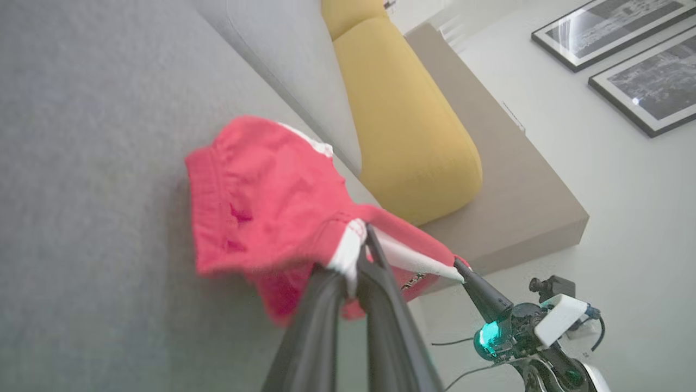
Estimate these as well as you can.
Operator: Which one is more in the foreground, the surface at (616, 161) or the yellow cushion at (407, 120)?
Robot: The yellow cushion at (407, 120) is the nearer one.
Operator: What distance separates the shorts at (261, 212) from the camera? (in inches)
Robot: Approximately 7.9 in.
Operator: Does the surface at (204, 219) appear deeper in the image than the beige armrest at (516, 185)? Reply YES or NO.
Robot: NO
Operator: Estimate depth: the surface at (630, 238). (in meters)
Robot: It's roughly 0.950 m from the lens.
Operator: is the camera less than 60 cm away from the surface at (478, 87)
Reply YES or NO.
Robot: NO
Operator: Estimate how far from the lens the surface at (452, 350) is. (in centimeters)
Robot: That's 89.1 cm.
